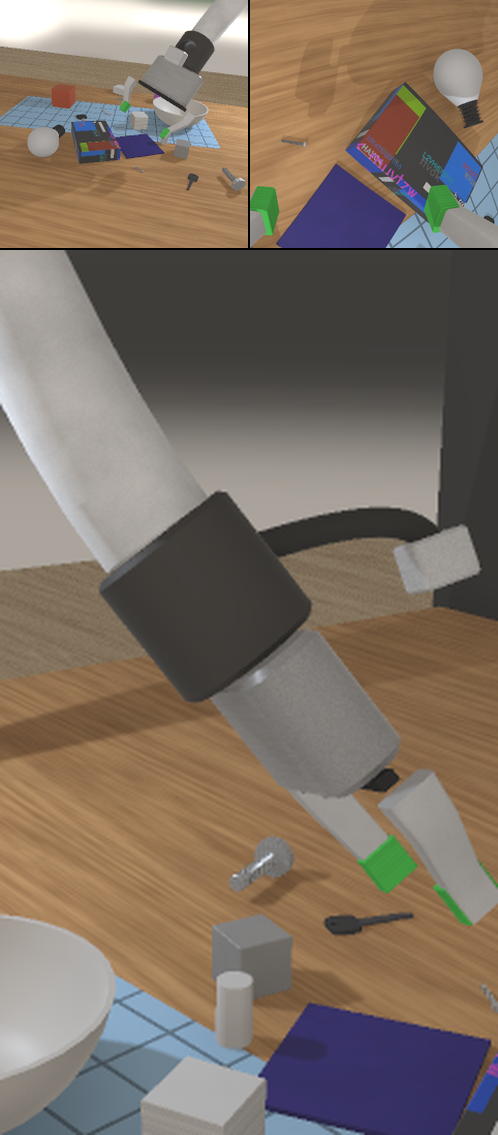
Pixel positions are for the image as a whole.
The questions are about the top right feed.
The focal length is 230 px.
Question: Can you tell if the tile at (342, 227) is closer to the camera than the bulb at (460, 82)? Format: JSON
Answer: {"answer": true}

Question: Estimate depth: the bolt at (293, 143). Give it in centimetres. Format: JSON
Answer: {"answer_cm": 19.1}

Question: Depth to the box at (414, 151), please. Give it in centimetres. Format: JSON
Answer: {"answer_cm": 21.1}

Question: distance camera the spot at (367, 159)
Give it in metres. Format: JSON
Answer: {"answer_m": 0.195}

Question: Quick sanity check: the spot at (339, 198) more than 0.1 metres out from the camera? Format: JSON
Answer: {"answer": true}

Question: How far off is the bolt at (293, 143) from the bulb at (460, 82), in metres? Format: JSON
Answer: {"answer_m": 0.175}

